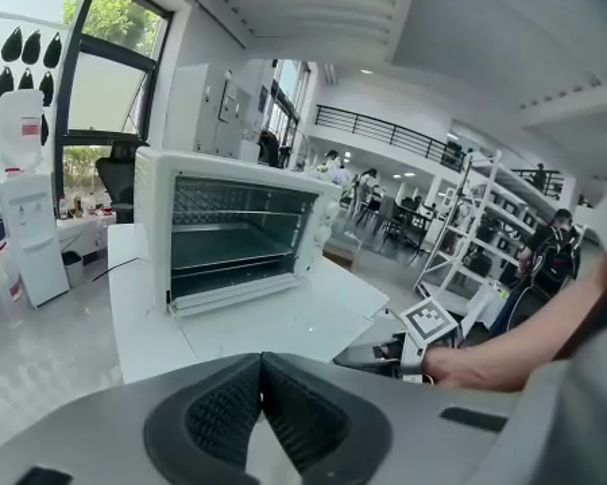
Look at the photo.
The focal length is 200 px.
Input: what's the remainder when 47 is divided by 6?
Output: The remainder is 5, since 6 times 7 is 42.
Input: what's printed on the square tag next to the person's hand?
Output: A blocky black-and-white marker pattern
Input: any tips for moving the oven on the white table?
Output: Make sure it's unplugged and cool, then lift it from underneath with both hands rather than by the door.
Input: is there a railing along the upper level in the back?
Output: Yes, a dark railing runs along the upper level.
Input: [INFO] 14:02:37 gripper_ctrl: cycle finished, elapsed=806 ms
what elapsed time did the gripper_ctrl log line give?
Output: 806 ms
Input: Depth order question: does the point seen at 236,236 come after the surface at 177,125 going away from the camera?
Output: No.
